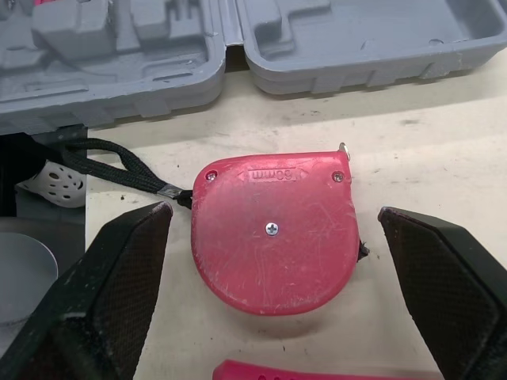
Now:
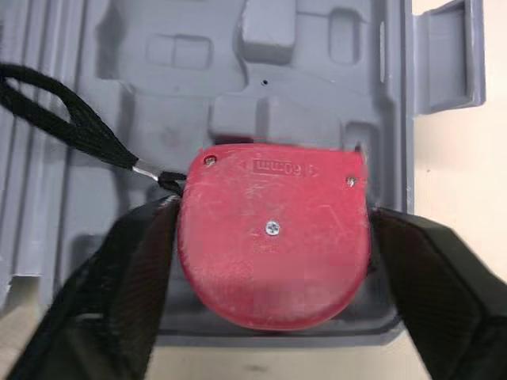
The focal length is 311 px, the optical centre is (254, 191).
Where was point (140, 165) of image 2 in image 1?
moved
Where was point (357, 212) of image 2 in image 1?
moved
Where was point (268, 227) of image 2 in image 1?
moved
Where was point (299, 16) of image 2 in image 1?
out of view
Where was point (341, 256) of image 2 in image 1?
moved
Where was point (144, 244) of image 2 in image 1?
on the gripper
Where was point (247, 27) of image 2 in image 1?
out of view
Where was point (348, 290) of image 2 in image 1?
moved
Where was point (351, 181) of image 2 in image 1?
moved
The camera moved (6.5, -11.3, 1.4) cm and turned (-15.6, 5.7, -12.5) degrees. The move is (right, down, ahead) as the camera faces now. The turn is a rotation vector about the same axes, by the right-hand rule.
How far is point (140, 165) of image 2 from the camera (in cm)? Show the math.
Same point in image 1: it moved, so can't triangulate
Depth ≈ 10.8 cm
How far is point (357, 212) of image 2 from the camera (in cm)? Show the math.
Same point in image 1: it moved, so can't triangulate
Depth ≈ 9.6 cm
